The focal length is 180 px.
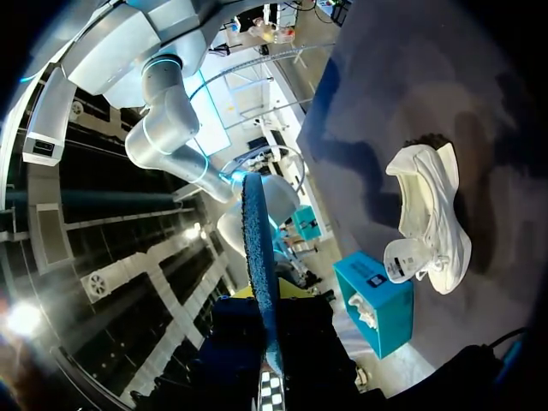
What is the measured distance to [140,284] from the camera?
3220mm

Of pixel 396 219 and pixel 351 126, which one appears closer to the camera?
pixel 396 219

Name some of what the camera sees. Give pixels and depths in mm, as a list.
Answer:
- insole [257, 249]: 69 mm

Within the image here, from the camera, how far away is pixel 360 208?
1.914 feet

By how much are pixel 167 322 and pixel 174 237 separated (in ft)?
9.469

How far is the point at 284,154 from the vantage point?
13.390 feet

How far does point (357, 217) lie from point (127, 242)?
490.3 cm

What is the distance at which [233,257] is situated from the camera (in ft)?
26.551

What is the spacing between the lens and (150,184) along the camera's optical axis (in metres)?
5.306

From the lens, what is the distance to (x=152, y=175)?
551.9 centimetres

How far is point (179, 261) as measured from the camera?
5174 millimetres

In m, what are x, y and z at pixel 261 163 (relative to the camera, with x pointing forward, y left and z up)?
(4.377, 0.273, 1.131)

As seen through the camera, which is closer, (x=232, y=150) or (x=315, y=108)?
(x=315, y=108)

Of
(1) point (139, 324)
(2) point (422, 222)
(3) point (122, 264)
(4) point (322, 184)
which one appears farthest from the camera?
(3) point (122, 264)

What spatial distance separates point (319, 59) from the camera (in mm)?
1329

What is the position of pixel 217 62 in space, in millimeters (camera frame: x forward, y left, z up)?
(2291, 959, 2574)

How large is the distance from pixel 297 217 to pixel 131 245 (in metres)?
4.360

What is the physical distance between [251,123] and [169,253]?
4.442 m
